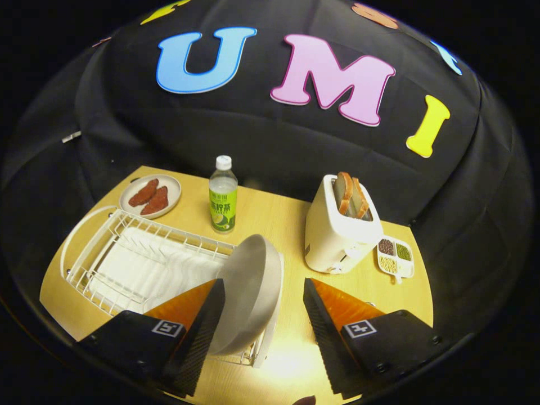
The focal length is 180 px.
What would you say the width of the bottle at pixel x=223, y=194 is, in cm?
Roughly 5.6 cm.
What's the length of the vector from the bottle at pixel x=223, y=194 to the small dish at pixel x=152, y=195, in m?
Close to 0.280 m.
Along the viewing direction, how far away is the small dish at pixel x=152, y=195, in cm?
It's about 46.3 cm away.
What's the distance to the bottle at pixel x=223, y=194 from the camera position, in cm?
About 34.9 cm from the camera.
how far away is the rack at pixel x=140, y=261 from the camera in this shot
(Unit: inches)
The camera is 12.8 in from the rack at pixel x=140, y=261.
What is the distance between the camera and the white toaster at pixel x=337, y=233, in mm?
That's 307 mm.
